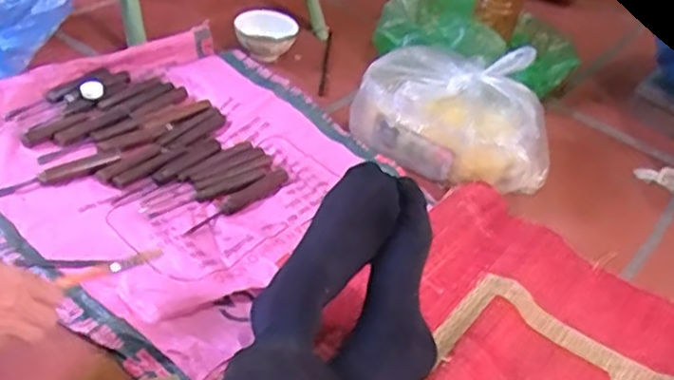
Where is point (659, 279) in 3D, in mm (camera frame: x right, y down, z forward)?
(424, 118, 904)

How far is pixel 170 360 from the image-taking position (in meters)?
0.689

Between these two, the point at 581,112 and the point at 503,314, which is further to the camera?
the point at 581,112

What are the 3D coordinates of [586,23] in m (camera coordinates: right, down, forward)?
(0.538, -0.360, 1.485)

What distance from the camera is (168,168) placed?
921 millimetres

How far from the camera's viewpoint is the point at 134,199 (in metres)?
0.871

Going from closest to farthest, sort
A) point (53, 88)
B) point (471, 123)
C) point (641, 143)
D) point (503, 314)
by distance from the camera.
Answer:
1. point (503, 314)
2. point (471, 123)
3. point (53, 88)
4. point (641, 143)

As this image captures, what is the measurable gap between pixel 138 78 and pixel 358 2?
20.99 inches

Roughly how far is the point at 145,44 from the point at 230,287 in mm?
507

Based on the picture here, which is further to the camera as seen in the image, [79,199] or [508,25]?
[508,25]

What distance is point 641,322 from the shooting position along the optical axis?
2.688 ft

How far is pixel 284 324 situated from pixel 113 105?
1.715 feet

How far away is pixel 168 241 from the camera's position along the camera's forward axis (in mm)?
816

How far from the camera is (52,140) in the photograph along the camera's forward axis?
0.931 m

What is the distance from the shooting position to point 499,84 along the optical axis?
93.5 centimetres

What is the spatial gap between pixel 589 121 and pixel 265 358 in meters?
0.823

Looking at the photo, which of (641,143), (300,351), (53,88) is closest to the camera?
(300,351)

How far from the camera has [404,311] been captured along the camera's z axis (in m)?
0.674

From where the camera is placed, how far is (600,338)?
79.6cm

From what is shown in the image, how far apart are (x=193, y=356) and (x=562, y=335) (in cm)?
42.1

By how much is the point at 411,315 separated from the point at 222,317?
8.28 inches

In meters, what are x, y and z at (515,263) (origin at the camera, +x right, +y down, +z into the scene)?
(0.226, 0.093, 0.868)

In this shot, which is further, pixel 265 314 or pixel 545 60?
pixel 545 60
